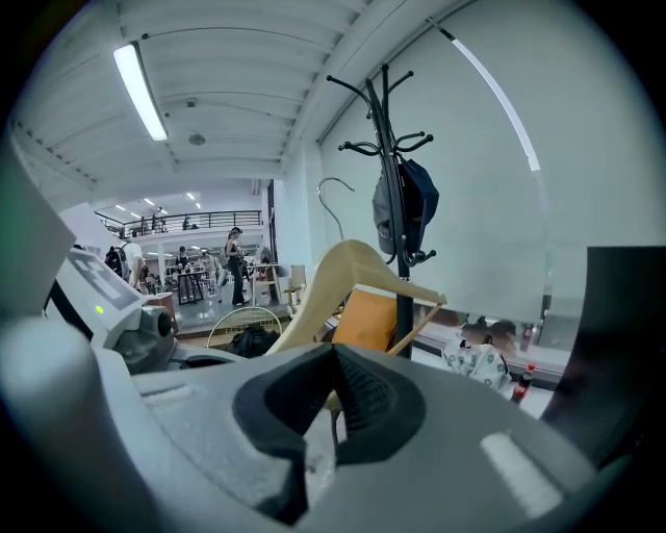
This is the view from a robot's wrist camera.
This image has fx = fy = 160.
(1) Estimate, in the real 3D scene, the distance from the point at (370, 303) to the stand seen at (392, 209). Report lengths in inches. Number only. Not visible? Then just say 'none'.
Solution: 23.5
